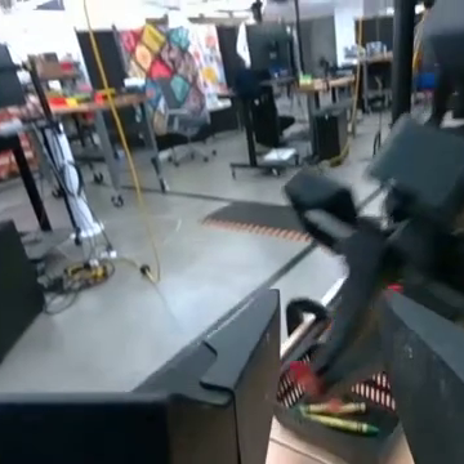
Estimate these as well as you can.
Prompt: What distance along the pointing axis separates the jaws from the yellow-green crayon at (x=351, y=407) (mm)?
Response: 297 mm along the approach axis.

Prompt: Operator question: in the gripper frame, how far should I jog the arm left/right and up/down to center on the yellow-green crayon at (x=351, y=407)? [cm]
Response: Move the gripper 5.7 cm right and 30.4 cm down.

